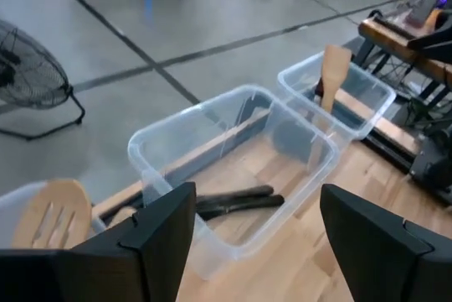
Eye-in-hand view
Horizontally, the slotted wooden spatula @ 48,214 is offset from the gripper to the left.
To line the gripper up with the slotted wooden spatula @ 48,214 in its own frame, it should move 0.17 metres left and 0.07 metres down.
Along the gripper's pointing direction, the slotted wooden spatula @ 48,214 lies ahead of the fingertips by 0.10 metres.
